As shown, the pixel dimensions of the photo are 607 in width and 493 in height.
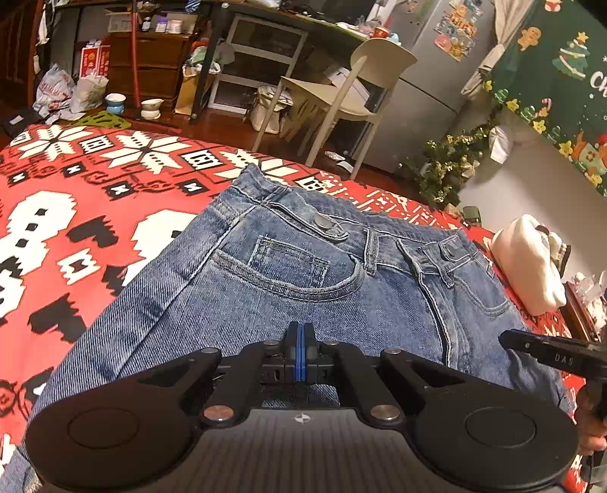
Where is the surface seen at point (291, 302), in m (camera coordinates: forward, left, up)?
(0.183, 0.007, -0.025)

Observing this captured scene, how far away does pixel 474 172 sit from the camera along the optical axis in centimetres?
133.0

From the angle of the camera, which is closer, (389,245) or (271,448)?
(271,448)

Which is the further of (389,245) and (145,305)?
(389,245)

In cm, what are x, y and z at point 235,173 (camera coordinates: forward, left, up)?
(27.9, 7.1, 9.5)

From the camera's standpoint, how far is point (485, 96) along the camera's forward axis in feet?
3.593

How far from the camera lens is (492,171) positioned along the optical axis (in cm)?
124.9

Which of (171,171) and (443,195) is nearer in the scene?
(171,171)

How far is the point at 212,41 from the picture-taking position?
1.029 meters

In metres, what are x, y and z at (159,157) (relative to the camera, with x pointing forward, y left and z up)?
(0.252, 0.149, 0.111)

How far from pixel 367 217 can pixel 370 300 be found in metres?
0.129

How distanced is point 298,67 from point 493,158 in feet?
4.141

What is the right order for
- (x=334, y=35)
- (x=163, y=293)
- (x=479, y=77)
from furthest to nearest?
(x=334, y=35)
(x=479, y=77)
(x=163, y=293)

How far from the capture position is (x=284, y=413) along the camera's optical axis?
6.0 cm

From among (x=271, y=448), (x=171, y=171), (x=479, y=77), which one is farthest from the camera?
(x=479, y=77)

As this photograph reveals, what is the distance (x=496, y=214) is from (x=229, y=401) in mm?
1609

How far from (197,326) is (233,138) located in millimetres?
1456

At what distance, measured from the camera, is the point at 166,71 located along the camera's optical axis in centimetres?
115.3

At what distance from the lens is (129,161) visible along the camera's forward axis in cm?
23.1

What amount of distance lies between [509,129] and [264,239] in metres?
1.525

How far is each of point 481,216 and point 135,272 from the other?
163.6 centimetres

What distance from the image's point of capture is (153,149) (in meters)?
0.256

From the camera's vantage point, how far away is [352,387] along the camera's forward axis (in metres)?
0.073
